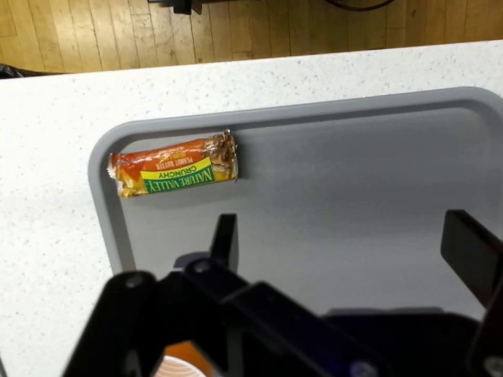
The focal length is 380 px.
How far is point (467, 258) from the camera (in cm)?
14.1
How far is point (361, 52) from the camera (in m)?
0.35
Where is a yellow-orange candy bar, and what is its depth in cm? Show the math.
Pixel: (196, 163)
Opposite edges: (114, 178), (235, 153)
Apparent span = √((235 − 114)² + (178 − 153)²) = 124 px
True span ≈ 11.8 cm
Distance = focal length × true span ÷ apparent span = 380 × 11.8 ÷ 124 = 36.2 cm
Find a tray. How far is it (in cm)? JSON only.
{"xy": [359, 165], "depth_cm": 38.4}
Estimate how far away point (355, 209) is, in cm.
40.0
